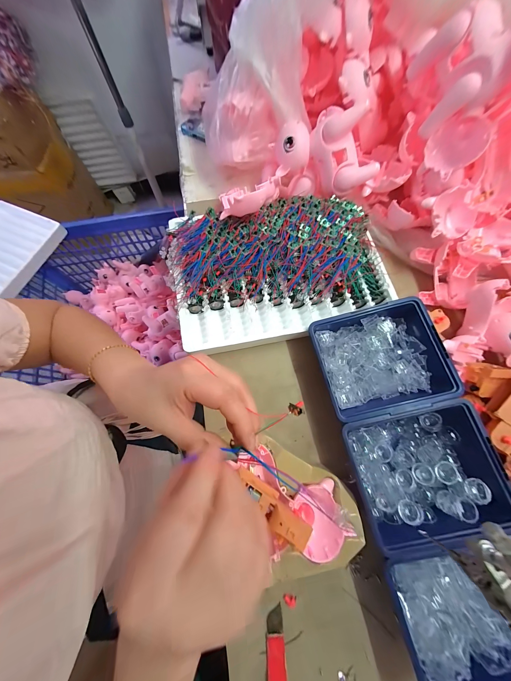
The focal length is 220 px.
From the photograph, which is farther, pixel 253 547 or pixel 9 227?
pixel 9 227

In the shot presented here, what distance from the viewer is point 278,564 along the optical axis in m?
0.243

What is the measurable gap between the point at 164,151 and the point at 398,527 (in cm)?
171.3

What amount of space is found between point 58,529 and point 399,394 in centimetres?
39.3

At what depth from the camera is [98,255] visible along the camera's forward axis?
93.3 cm

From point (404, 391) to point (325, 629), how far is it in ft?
1.013

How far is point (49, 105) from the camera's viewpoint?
945 millimetres

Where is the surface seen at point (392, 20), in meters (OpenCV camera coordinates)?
(0.207, -0.482, 0.330)

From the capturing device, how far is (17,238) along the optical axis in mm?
761

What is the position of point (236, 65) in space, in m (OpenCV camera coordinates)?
(-0.030, -0.445, 0.355)

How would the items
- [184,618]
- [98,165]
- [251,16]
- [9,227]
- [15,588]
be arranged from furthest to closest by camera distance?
[98,165], [9,227], [251,16], [15,588], [184,618]

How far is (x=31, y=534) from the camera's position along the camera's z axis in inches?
6.24

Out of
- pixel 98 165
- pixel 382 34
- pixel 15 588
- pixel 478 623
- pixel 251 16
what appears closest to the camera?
pixel 15 588

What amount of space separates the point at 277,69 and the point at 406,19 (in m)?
0.204

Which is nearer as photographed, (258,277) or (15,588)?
(15,588)

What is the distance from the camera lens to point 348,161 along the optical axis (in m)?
0.362

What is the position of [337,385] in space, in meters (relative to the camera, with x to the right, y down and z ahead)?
(0.121, 0.066, 0.322)

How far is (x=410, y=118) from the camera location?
0.330 meters

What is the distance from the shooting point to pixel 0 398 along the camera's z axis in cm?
17.7

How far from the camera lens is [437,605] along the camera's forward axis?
0.241 metres

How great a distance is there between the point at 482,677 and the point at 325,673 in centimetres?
16.2

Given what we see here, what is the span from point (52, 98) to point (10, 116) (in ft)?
1.119

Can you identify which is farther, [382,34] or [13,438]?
[382,34]
